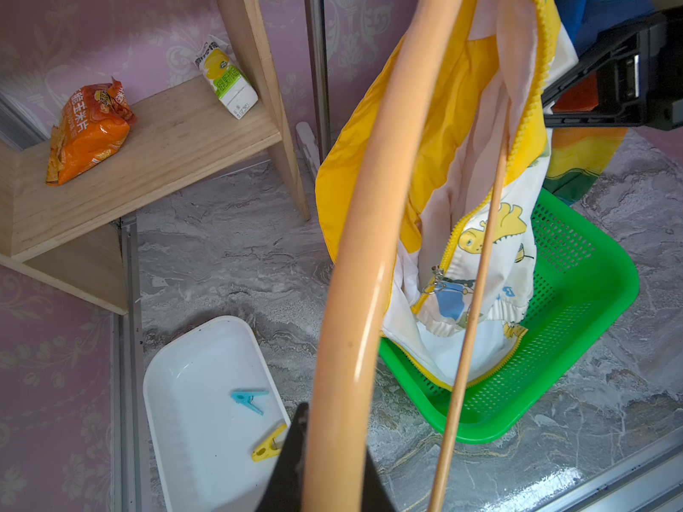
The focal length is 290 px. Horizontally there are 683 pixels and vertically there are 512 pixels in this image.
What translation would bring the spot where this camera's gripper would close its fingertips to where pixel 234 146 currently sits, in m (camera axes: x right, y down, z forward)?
(-0.145, -0.192, 0.295)

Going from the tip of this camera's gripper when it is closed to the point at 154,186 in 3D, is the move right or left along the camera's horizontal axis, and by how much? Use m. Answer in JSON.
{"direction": "left", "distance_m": 0.245}

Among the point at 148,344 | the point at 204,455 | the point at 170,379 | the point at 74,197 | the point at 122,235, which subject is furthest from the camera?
the point at 122,235

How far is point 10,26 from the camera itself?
36.6cm

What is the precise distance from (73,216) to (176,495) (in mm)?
356

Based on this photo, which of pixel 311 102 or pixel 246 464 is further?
pixel 311 102

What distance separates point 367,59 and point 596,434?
0.72 meters

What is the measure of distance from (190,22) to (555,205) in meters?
0.65

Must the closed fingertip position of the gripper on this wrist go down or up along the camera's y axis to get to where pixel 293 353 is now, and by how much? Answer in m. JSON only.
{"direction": "down", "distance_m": 0.101}

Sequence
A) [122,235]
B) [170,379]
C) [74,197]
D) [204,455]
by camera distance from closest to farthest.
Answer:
[74,197]
[204,455]
[170,379]
[122,235]

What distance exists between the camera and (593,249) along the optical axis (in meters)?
0.46

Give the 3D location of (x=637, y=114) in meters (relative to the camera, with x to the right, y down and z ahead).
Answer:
(0.227, -0.103, 0.235)

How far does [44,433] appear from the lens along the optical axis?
13.89 inches

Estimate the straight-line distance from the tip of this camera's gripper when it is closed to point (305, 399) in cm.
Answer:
38.2

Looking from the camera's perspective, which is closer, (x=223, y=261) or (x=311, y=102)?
(x=223, y=261)

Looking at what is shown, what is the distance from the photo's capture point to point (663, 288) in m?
0.52

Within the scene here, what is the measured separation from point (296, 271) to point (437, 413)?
1.020ft

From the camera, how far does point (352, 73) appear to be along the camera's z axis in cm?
63.1

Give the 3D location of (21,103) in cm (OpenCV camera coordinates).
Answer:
(-52.4, -23.4, 43.3)

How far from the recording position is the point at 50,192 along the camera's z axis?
37.4cm

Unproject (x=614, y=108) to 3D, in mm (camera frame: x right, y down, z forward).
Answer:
(220, -112, 245)

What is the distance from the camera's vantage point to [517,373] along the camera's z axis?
408mm

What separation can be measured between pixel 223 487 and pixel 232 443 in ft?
0.16

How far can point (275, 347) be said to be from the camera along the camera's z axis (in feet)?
1.56

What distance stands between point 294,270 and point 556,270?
0.46 meters

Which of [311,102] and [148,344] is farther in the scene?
[311,102]

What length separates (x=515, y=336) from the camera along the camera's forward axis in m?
0.43
